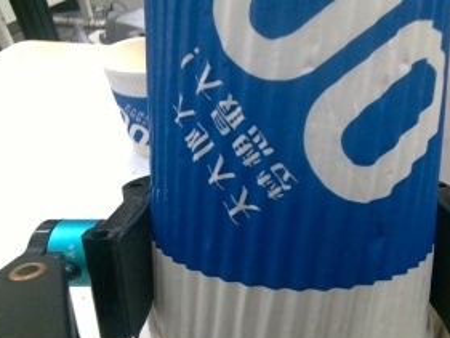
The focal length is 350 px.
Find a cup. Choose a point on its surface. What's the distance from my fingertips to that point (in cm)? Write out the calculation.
Where the fingertips would meet: at (281, 214), depth ≈ 11.4 cm
Cup: at (297, 199), depth ≈ 5.9 cm
Ahead = object depth - fingertip depth = 5.9 - 11.4 = -5.5 cm
Right of the fingertips ≈ -0.2 cm
Down from the fingertips ≈ -0.6 cm
Distance = √(ahead² + right² + down²) = √((-5.5)² + (-0.2)² + (-0.6)²) = 5.5 cm
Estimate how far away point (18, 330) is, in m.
0.049
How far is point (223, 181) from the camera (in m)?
0.061
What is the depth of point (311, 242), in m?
0.060
